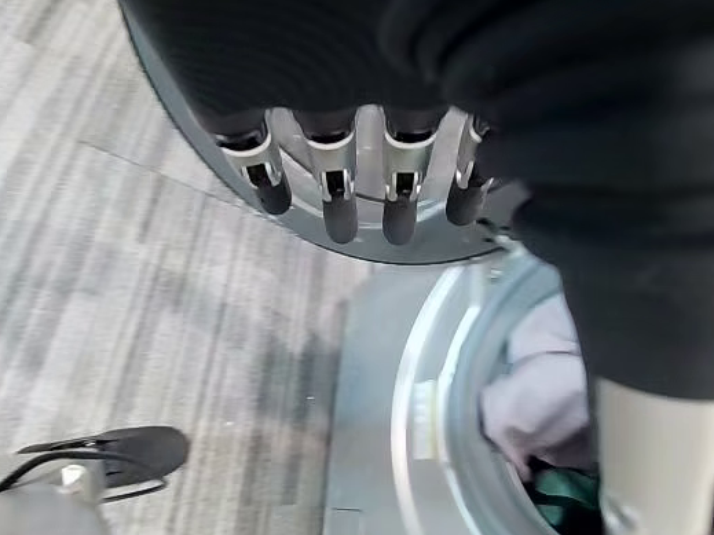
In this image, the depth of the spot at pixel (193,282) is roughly 61.9 centimeters.
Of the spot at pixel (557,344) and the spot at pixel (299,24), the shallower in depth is the spot at pixel (299,24).
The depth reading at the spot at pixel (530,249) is 7.0 centimeters.
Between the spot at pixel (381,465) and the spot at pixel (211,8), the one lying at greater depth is the spot at pixel (381,465).
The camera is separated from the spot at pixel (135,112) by 67.6 centimeters.
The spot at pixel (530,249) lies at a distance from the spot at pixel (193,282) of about 60.9 centimeters.
